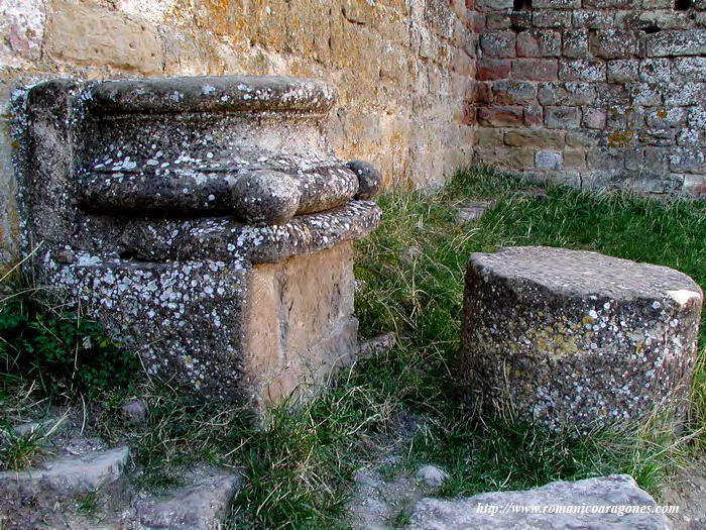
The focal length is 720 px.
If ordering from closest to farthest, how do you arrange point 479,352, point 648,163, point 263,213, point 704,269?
point 263,213 → point 479,352 → point 704,269 → point 648,163

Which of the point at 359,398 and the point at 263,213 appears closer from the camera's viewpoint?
the point at 263,213

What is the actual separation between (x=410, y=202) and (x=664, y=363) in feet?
9.68

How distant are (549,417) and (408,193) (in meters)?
3.17

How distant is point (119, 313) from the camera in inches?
84.9

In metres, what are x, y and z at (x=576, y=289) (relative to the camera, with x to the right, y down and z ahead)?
(0.73, 0.08, 2.33)

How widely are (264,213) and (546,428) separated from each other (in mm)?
1195

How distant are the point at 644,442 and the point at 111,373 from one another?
1712 millimetres

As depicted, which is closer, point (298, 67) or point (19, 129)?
point (19, 129)

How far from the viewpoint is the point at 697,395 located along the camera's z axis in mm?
2703

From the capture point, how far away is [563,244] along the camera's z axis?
5191mm

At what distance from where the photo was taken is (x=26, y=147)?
217 centimetres

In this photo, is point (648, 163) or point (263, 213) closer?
point (263, 213)

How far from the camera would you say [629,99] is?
730 centimetres

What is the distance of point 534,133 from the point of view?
7.62 meters

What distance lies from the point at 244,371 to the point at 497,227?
3537 mm

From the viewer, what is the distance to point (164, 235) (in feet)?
7.06

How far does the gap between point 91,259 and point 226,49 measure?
4.03 ft

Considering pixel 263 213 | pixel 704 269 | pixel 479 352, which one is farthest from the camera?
pixel 704 269

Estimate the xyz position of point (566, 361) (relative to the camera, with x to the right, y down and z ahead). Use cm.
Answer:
(69, 31, 233)

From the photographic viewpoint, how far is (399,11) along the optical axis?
5.32 meters

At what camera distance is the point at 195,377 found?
2146 mm

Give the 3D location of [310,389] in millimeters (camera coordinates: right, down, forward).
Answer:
(-147, 425, 2457)
